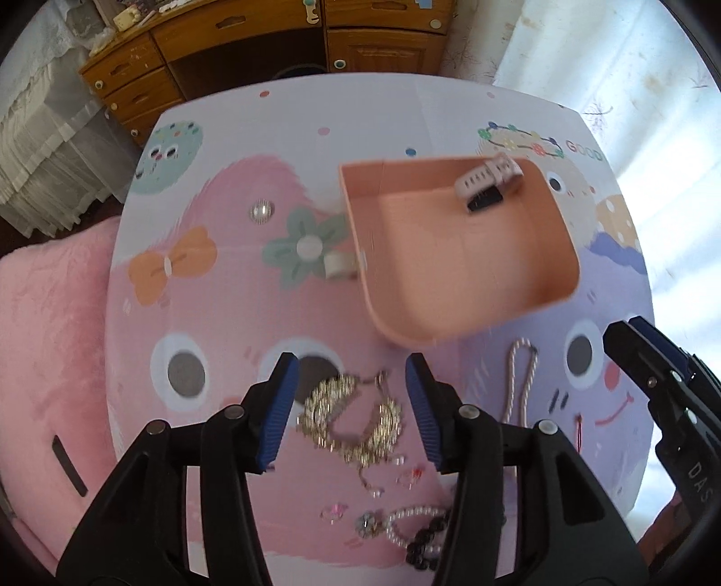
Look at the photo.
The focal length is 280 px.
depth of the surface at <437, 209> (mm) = 226
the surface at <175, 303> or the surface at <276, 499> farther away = surface at <175, 303>
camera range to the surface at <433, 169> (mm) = 200
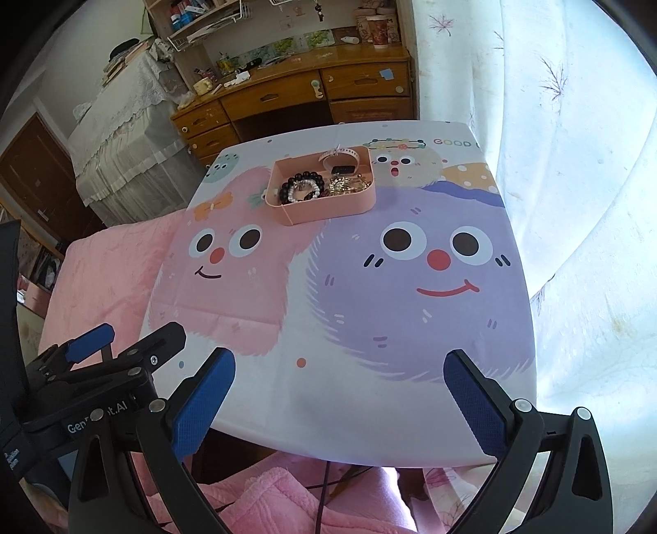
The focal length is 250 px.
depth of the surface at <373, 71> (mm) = 699
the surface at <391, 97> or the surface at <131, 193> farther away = surface at <131, 193>
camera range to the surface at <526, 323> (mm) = 261
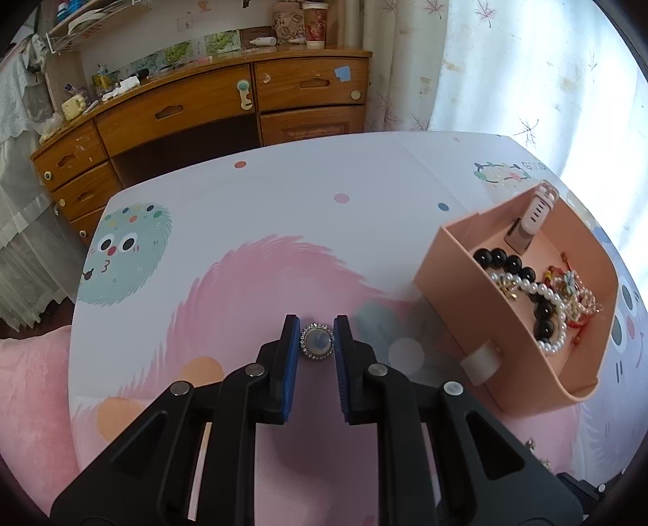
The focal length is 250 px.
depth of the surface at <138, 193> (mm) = 215
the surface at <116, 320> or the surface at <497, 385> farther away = surface at <116, 320>
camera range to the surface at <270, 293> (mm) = 145
